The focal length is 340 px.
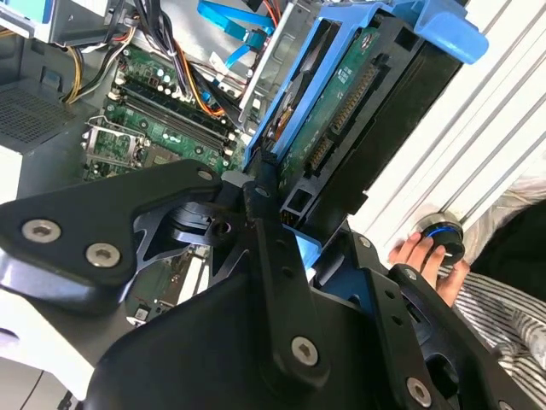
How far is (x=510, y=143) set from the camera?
17.54 inches

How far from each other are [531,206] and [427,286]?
77.4 centimetres

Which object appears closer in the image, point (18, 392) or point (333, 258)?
point (333, 258)

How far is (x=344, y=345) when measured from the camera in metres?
0.081

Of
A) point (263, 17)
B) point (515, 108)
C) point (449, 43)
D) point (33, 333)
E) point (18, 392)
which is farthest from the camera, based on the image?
point (18, 392)

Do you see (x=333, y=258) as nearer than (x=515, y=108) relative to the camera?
Yes

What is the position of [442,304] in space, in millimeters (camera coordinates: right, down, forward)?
(57, 34, 112)

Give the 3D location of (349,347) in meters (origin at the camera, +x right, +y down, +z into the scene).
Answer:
(0.019, 0.035, 0.081)

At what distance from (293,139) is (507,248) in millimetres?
800

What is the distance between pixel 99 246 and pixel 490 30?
0.469 meters

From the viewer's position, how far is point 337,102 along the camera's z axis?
0.374ft

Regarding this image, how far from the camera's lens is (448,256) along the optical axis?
480 millimetres

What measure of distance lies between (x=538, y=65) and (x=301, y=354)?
0.493 meters

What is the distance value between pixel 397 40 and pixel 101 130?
1.306ft

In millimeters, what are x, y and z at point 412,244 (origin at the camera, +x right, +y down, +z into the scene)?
(208, 62, 498)

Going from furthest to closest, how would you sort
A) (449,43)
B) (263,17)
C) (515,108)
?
1. (515,108)
2. (263,17)
3. (449,43)

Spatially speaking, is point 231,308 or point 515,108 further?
point 515,108

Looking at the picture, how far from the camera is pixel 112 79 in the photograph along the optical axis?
407 millimetres

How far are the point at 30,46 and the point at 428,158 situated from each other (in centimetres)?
51.7

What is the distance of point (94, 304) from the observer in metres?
0.065

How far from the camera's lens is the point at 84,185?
84 millimetres

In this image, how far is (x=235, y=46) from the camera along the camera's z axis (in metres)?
0.395

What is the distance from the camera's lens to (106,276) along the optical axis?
65 millimetres
